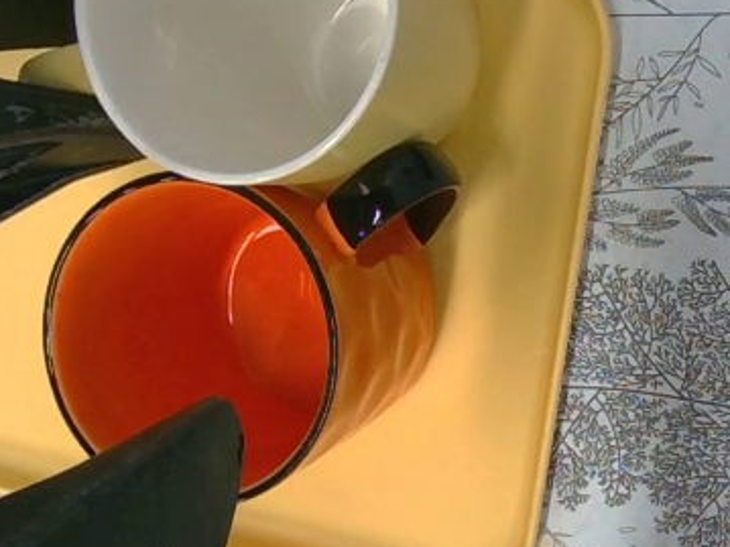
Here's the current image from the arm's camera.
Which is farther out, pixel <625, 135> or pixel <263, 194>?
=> Pixel <625, 135>.
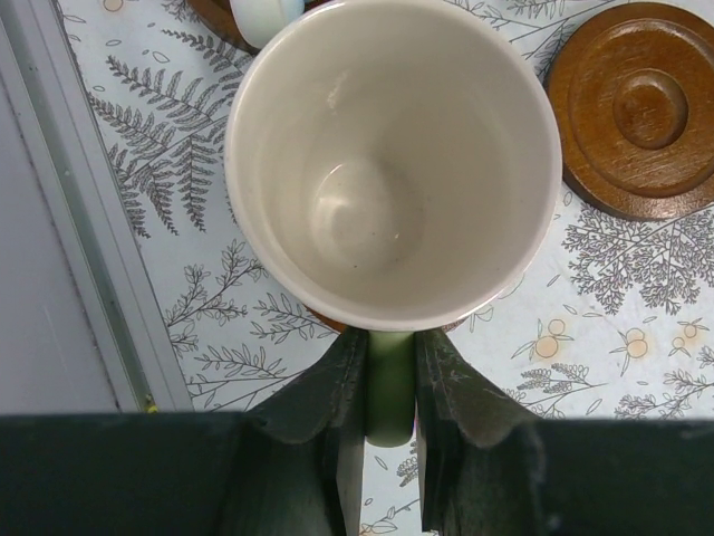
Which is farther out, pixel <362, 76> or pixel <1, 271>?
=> Pixel <1, 271>.
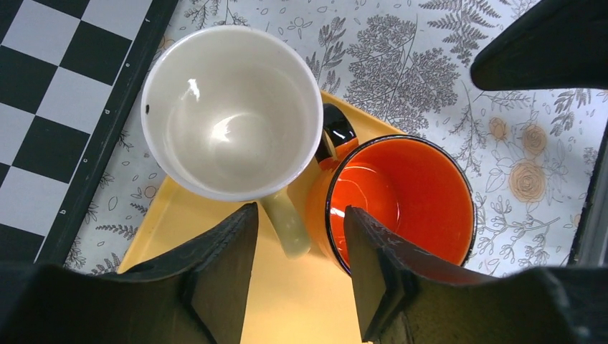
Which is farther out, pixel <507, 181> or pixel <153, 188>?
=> Pixel <507, 181>.
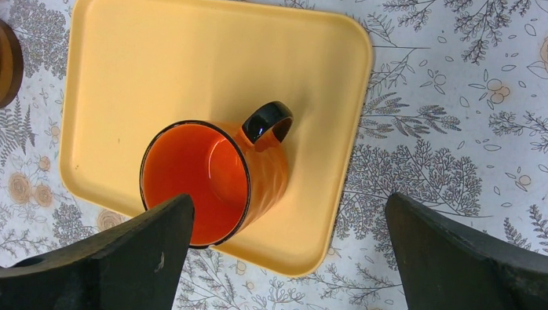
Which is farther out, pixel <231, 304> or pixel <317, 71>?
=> Pixel <231, 304>.
